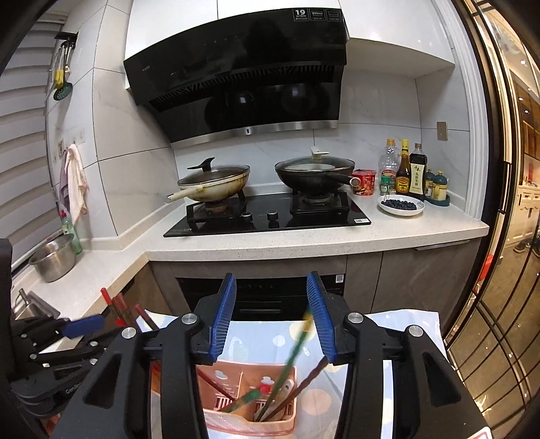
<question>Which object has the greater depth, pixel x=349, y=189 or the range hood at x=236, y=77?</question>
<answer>pixel x=349, y=189</answer>
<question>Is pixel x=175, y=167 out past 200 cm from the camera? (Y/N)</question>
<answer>N</answer>
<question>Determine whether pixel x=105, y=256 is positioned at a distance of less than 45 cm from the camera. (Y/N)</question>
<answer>N</answer>
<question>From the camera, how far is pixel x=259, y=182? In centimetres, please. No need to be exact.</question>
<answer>approx. 111 cm</answer>
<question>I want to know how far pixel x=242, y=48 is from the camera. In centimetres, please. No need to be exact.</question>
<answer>approx. 54 cm</answer>
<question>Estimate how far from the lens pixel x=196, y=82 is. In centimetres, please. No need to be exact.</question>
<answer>approx. 63 cm</answer>
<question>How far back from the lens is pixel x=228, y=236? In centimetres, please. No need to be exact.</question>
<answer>approx. 68 cm</answer>
